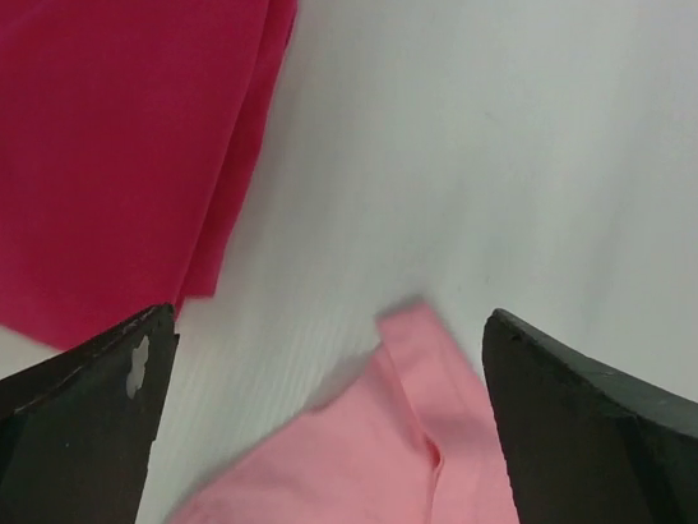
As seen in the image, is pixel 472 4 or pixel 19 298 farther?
pixel 472 4

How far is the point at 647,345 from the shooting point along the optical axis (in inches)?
10.58

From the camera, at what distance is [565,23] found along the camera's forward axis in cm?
26.4

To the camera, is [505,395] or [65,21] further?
[65,21]

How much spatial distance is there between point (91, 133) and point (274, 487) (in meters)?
0.18

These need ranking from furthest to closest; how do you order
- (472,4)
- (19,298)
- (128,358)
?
(472,4) > (19,298) > (128,358)

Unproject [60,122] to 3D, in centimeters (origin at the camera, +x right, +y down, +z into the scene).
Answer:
(-12.7, -6.1, 23.4)

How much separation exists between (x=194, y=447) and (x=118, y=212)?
4.60 inches

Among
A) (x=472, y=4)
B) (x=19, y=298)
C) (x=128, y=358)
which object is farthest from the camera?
(x=472, y=4)

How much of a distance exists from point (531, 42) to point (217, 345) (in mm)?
207

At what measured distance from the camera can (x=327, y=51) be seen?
260mm

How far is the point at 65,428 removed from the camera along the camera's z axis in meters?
0.09

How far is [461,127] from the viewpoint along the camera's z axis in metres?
0.26

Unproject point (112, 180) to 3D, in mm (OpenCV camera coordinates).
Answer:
(-102, -35, 233)

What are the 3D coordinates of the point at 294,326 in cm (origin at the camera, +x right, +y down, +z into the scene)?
(-2.6, 3.1, 26.2)

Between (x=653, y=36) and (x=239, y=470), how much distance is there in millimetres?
286

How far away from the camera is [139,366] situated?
122mm

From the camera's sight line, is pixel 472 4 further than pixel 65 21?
Yes

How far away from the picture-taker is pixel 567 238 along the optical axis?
26.6 centimetres

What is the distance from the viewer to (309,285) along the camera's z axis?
0.26m

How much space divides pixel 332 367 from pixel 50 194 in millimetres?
149

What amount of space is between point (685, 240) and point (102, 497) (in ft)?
0.89

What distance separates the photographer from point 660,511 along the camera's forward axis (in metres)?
0.07
